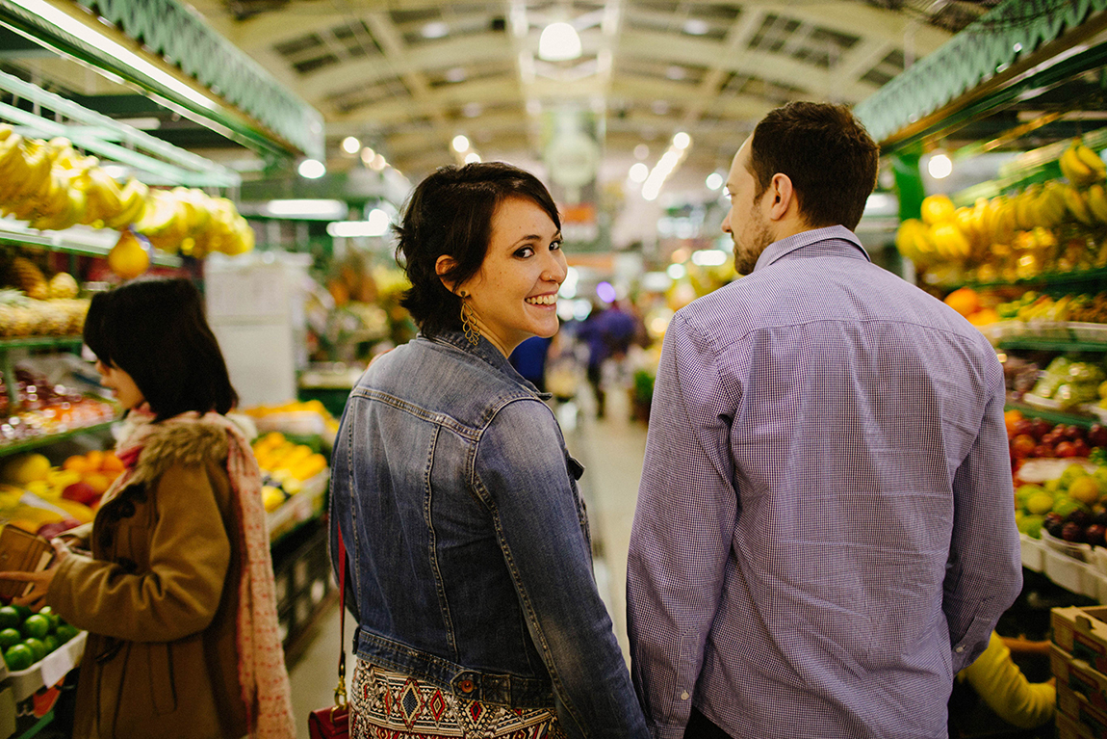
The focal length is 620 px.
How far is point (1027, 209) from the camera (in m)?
3.082
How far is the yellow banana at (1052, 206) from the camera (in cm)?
291.8
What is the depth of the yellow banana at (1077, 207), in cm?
280.1
